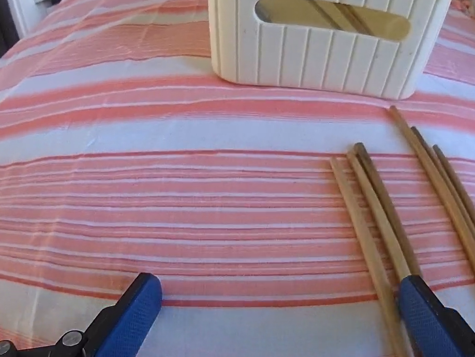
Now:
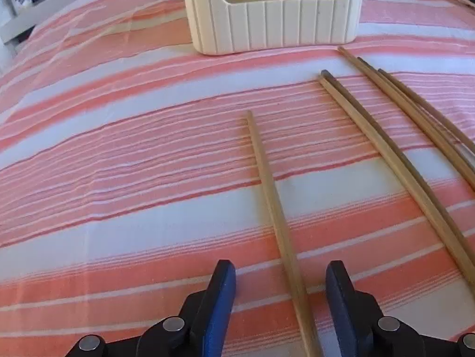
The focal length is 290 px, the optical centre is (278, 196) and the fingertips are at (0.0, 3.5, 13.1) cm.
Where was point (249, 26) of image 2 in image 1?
[284, 55]
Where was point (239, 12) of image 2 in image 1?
[273, 35]
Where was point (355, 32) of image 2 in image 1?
[414, 87]
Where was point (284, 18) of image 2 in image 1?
[330, 53]
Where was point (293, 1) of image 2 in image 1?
[347, 34]
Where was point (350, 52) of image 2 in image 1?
[404, 117]
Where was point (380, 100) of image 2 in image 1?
[426, 200]
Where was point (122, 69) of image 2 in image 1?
[125, 75]
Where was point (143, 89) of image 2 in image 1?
[136, 114]
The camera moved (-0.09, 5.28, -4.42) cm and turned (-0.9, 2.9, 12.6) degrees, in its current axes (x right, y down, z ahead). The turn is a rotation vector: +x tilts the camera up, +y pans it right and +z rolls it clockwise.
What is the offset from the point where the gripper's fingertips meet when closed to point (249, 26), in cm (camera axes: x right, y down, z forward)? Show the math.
In image 1: (284, 55)
Lens distortion: too large to triangulate
Estimated depth ~ 21.4 cm
Right of the camera ~ -2.4 cm
Down from the camera ~ -14.3 cm
Offset = (right, down, depth) - fingertips = (-2.4, -14.3, 21.4) - (0.0, 3.5, 13.1) = (-2.4, -17.8, 8.3) cm
Would the fingertips close on that exact spot? no
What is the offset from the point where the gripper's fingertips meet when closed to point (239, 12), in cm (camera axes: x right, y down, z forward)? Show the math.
In image 1: (273, 35)
Lens distortion: too large to triangulate
Estimated depth ~ 20.2 cm
Right of the camera ~ -3.2 cm
Down from the camera ~ -15.0 cm
Offset = (right, down, depth) - fingertips = (-3.2, -15.0, 20.2) - (0.0, 3.5, 13.1) = (-3.2, -18.5, 7.1) cm
Would the fingertips close on that exact spot? no
